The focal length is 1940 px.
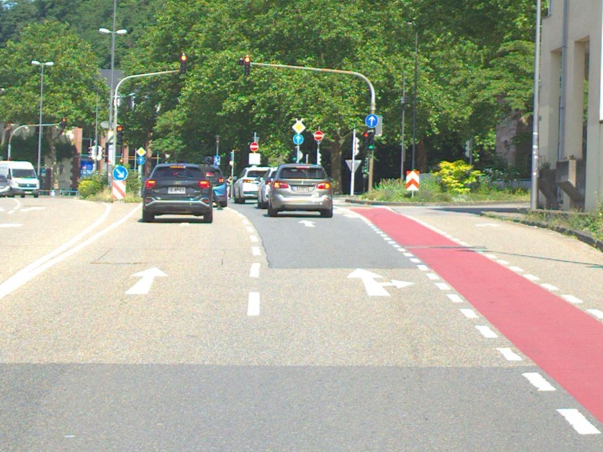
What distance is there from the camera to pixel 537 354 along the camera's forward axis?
15282 millimetres

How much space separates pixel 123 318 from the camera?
18.3 meters

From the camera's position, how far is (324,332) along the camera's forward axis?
56.2 ft

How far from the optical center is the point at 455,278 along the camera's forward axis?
24.7 meters

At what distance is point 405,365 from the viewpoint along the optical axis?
47.1ft

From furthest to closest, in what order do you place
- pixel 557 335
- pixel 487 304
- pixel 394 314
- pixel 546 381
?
pixel 487 304 > pixel 394 314 > pixel 557 335 > pixel 546 381

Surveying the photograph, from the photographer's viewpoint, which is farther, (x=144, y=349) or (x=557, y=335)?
(x=557, y=335)

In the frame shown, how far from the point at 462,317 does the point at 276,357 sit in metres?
4.17

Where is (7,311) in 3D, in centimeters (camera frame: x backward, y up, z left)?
(-1899, -84, 286)

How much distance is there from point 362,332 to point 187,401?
4908mm

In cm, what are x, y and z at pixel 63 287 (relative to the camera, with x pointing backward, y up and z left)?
(-2233, -69, 273)

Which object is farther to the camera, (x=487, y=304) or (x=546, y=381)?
(x=487, y=304)

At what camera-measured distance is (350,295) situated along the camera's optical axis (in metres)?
21.5

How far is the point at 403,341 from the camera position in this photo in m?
16.3

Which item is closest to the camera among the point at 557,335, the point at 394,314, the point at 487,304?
the point at 557,335

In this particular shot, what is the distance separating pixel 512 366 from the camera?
14.4 m

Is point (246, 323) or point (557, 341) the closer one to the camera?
point (557, 341)

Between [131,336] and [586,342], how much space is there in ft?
12.5

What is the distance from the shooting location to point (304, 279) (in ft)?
78.5

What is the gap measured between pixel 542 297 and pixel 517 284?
6.73 ft

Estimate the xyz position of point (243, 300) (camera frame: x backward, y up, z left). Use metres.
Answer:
(-20.65, -0.78, 0.61)

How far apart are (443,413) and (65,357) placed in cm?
394

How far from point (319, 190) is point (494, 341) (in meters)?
38.2
